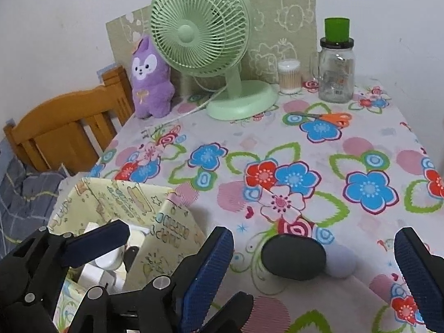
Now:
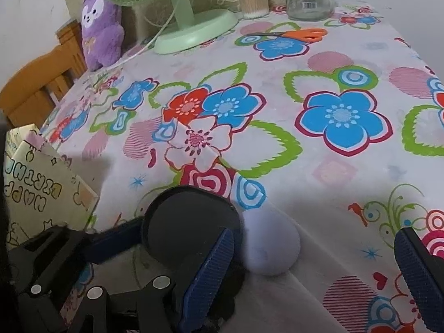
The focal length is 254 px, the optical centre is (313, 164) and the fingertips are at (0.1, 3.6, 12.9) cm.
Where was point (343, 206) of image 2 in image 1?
[375, 241]
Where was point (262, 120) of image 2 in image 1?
[322, 191]
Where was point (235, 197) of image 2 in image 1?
[315, 237]
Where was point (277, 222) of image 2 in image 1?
[343, 251]
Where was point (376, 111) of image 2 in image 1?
[389, 185]
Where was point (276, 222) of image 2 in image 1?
[342, 251]
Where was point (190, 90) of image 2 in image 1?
[260, 162]
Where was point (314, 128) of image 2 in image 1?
[354, 198]
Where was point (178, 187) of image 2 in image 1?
[279, 233]
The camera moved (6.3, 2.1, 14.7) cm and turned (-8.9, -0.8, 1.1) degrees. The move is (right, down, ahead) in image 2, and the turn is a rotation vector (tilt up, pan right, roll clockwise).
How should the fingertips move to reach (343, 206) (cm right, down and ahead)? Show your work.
In image 1: (375, 241)
Lens distortion: too large to triangulate
Depth ≈ 16.0 cm
Right of the camera = (x - centre x) × depth / focal length = (343 - 313) × 16.0 / 254 = 1.9 cm
Down from the camera = (y - centre y) × depth / focal length = (206 - 164) × 16.0 / 254 = 2.6 cm
From the fingertips = (right, down, depth) - fingertips = (1.9, 2.6, 16.0) - (0.1, 3.6, 12.9) = (1.8, -1.0, 3.1) cm
Would closing now pinch that exact spot? no
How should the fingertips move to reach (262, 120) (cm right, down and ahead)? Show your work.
In image 1: (322, 191)
Lens distortion: small
Corrected for the turn = (322, 191) rotated by (8.9, 0.8, -1.1) degrees = (326, 151)
Disparity in x = 326 - 262 = 64 px
Pixels from centre = 326 - 313 = 13 px
Depth = (focal length × move right - pixels from centre × move ahead) / disparity = (254 × 6.3 - 13 × 14.7) / 64 = (1600.2 - 191.1) / 64 = 1409.1 / 64 = 22.0 cm
Right of the camera = (x - centre x) × depth / focal length = (262 - 313) × 22.0 / 254 = -4.4 cm
Down from the camera = (y - centre y) × depth / focal length = (120 - 164) × 22.0 / 254 = -3.8 cm
From the fingertips = (right, down, depth) - fingertips = (-4.4, -3.8, 22.0) - (0.1, 3.6, 12.9) = (-4.5, -7.4, 9.1) cm
Would closing now pinch that exact spot? no
